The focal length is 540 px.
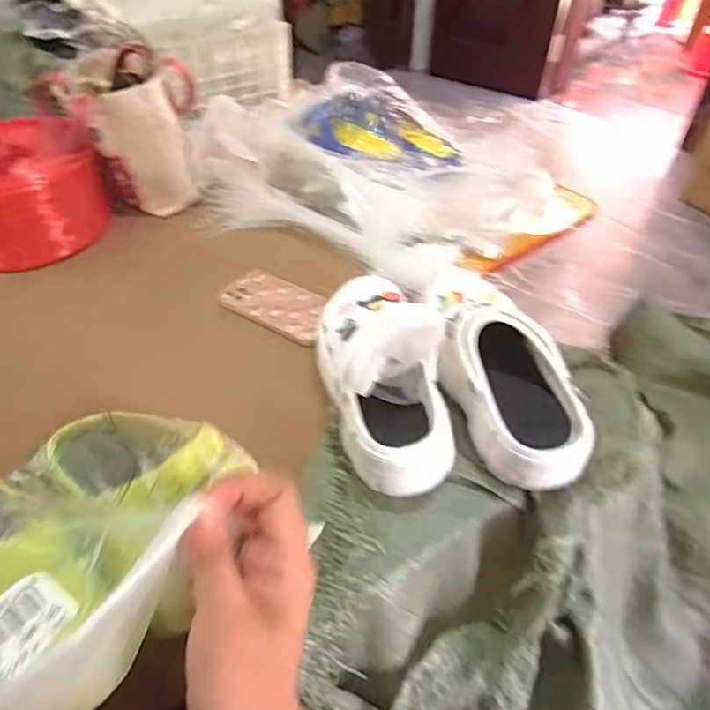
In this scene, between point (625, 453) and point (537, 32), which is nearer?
point (625, 453)

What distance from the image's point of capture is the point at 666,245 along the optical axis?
2.136 meters

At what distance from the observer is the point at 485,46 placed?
250.7 centimetres

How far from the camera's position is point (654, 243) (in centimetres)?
217.7

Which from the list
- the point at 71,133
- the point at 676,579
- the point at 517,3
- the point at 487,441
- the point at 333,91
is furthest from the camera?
the point at 517,3

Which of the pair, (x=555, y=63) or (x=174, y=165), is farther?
(x=555, y=63)

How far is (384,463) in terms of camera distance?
47.7 centimetres

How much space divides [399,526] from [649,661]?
20.96 inches

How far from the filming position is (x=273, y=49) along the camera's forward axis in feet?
6.971

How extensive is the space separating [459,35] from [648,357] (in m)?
2.278

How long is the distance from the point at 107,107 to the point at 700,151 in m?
2.034

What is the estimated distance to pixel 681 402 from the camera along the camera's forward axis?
2.709 feet

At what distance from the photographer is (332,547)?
0.471 meters

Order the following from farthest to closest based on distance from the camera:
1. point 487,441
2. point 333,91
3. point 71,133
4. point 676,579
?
point 333,91 > point 676,579 > point 71,133 > point 487,441

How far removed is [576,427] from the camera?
1.636 ft

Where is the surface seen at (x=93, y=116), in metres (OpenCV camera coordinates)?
(-0.375, -0.340, 0.731)

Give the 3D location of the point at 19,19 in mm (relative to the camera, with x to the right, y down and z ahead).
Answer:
(-1121, -1119, 1675)

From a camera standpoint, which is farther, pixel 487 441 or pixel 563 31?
pixel 563 31

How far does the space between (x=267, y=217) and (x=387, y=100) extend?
299 millimetres

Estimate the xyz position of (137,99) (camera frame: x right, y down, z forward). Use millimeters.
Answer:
(-301, -353, 708)

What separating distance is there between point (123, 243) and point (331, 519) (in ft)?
1.821

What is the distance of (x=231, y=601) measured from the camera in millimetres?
227

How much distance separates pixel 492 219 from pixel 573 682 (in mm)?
563
